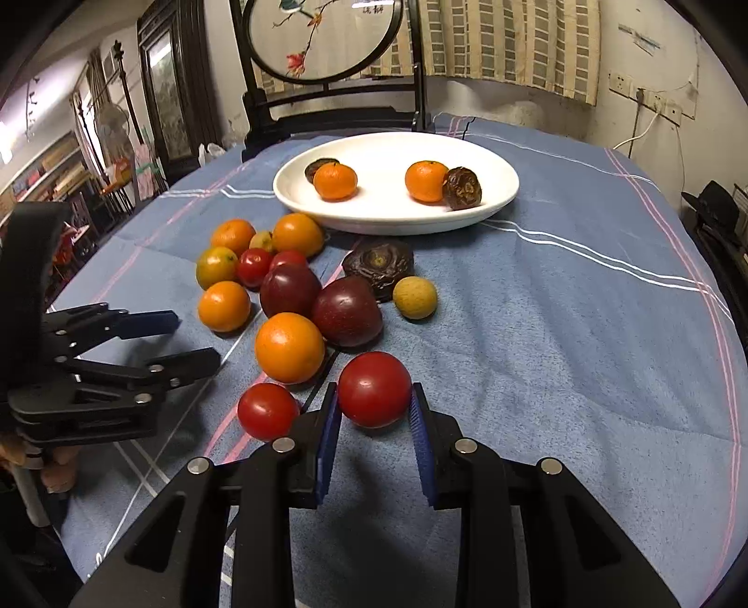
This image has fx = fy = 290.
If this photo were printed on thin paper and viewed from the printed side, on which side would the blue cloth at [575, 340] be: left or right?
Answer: right
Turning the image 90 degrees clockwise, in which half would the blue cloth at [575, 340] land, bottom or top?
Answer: bottom
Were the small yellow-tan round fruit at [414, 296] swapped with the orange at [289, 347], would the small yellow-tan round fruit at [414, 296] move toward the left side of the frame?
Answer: yes
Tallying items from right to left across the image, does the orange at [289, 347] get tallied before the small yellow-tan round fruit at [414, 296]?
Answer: no
